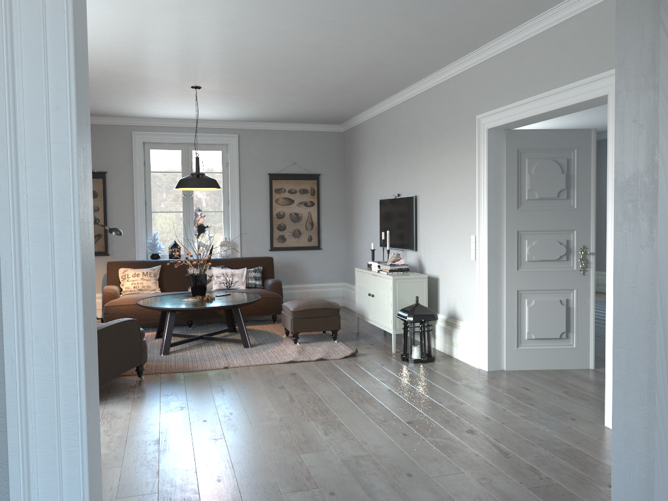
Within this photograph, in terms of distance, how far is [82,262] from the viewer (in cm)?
113

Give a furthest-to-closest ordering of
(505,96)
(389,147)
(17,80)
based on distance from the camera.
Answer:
(389,147), (505,96), (17,80)

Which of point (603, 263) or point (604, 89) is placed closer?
point (604, 89)

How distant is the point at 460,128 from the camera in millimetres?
5335

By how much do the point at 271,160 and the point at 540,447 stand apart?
6.08 meters

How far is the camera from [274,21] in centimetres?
414

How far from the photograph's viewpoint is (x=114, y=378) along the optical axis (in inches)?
193

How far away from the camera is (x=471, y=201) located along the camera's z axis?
518 centimetres

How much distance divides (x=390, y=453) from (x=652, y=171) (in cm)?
222

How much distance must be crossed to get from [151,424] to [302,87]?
3828mm

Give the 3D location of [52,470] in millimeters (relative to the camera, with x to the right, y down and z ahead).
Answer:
(-540, 430, 1111)

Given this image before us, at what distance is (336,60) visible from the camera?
17.0 feet

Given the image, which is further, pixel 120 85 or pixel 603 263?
pixel 603 263

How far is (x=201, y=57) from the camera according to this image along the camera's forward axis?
5.02 meters

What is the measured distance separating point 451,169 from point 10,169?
4.84 meters

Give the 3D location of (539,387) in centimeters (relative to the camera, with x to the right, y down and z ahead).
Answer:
(159, 109, 449)

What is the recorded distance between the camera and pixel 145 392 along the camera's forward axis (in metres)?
4.49

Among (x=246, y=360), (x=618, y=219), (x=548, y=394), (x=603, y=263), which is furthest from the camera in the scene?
(x=603, y=263)

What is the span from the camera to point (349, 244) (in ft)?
28.4

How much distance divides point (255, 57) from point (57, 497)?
14.7ft

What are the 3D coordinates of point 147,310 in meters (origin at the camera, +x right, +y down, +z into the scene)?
(-2.19, 0.75, 6.78)

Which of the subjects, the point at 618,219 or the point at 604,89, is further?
the point at 604,89

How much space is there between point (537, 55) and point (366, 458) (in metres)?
3.06
